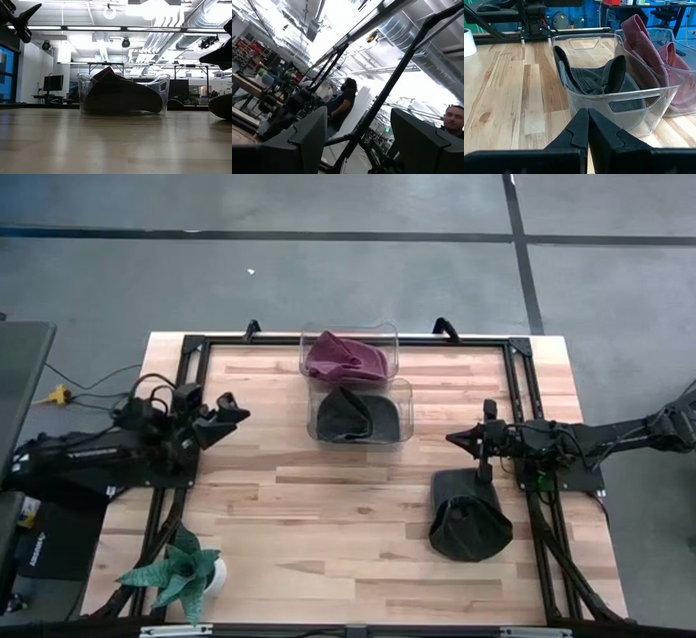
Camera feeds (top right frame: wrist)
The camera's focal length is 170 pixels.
How far from the camera would you say the bins near (611, 109) is, in metres? Just the number.
Answer: 0.22
Which of pixel (628, 8) or pixel (617, 97) is the shorter distance from the camera?
Answer: pixel (617, 97)
how far away is pixel (605, 18) from the bins near (611, 109)
[metres] Just the number.
Answer: 2.57
How far from the camera would you say pixel (626, 7) is, in metres? Just the number.
Answer: 2.42
